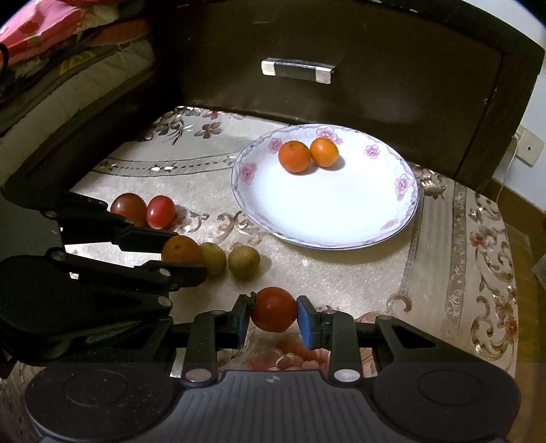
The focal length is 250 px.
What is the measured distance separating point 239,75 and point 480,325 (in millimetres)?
410

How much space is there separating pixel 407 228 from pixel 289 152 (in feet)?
0.465

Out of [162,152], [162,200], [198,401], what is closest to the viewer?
[198,401]

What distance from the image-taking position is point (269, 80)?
0.287 metres

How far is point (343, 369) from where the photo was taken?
5.9 cm

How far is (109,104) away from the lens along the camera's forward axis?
0.304 meters

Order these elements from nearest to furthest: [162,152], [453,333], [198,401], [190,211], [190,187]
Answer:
[198,401] < [453,333] < [190,211] < [190,187] < [162,152]

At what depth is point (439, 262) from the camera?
0.199 m

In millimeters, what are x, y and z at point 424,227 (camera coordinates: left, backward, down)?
(-151, -223, -13)

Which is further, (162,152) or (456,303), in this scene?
(162,152)

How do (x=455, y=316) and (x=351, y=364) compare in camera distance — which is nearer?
(x=351, y=364)

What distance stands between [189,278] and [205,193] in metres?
0.133

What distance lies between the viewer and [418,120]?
233mm

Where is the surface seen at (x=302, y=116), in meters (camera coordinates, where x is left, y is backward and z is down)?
(-0.037, -0.310, -0.168)

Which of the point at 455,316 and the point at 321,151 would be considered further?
the point at 321,151

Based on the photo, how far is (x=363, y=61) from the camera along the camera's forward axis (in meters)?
0.213

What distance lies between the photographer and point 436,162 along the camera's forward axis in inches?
10.18

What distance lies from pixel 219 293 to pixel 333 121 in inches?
9.85

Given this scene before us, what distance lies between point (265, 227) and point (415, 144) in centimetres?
21.9

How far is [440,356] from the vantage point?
0.057 meters

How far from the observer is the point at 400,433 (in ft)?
0.113

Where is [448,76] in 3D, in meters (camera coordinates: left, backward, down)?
(-0.181, -0.173, -0.171)

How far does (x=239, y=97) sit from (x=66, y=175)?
0.290 meters
